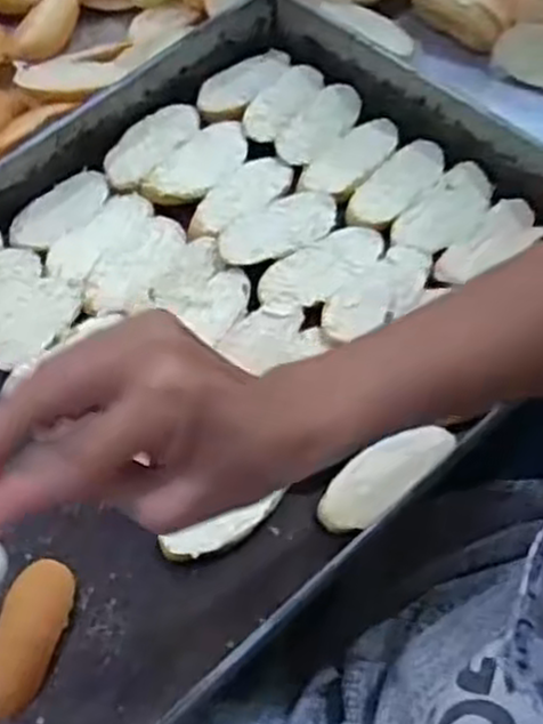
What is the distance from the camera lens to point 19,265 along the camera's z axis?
597 millimetres

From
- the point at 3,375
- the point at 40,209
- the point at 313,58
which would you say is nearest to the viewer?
the point at 3,375

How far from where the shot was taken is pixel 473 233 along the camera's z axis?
2.078 feet

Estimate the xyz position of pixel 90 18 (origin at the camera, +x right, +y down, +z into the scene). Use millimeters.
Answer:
(-157, -289, 757)

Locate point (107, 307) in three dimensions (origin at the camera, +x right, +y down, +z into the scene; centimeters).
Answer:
(-11.3, -3.6, 58.9)

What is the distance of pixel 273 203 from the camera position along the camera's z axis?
0.640 meters

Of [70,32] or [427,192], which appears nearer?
[427,192]

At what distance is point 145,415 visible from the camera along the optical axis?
292 millimetres

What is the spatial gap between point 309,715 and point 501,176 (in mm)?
393

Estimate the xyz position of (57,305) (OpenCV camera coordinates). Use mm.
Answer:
(-147, -38, 586)

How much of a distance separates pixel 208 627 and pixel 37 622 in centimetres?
10.0

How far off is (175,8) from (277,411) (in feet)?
1.730

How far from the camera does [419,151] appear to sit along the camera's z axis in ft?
2.184

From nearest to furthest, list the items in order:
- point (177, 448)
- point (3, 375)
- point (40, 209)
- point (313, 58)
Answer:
point (177, 448)
point (3, 375)
point (40, 209)
point (313, 58)

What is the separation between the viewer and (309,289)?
60.3 centimetres

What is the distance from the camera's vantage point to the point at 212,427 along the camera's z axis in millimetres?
306

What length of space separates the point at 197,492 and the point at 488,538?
0.303 metres

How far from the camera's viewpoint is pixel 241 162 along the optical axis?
66.7cm

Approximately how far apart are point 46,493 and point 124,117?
0.428m

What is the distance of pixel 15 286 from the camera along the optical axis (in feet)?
1.927

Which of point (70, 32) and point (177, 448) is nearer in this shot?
point (177, 448)

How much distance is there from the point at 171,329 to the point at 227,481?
6.0cm

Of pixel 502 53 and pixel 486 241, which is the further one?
pixel 502 53
